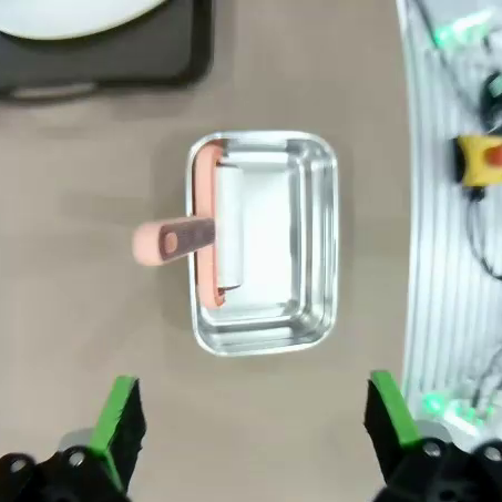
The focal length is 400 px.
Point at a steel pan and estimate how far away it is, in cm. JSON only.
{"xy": [263, 245], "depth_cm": 38.5}
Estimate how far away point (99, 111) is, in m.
0.331
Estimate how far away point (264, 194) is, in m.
0.377
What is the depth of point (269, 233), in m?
0.385
